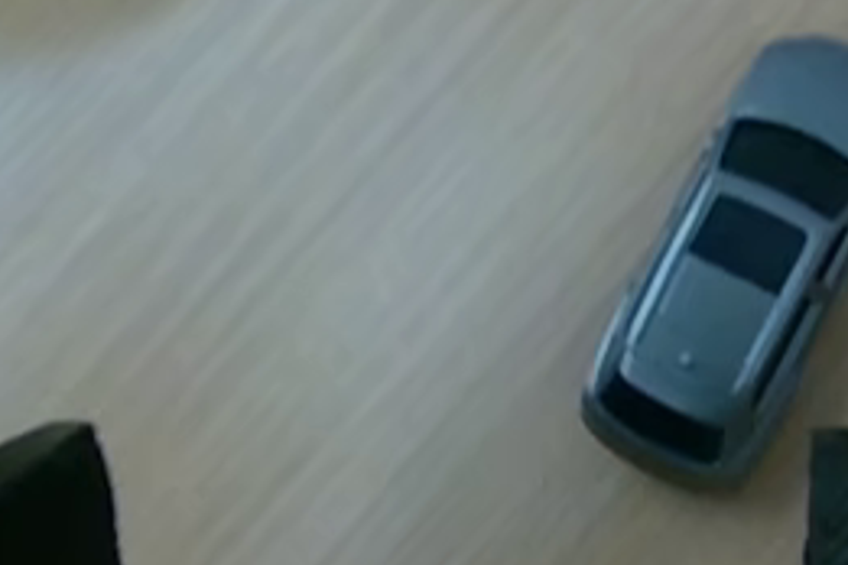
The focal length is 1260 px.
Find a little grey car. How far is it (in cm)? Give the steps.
Pixel: (755, 258)
Opposite edges: (671, 220), (832, 296)
Size in the image = sqrt((832 - 671)**2 + (296 - 220)**2) = 178 px
Real size ~ 2.4 cm
Depth = focal length * real size / size in the image = 1260 * 2.4 / 178 = 17.0 cm
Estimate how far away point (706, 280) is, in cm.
17.1
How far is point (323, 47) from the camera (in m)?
0.220
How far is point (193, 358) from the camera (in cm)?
20.4
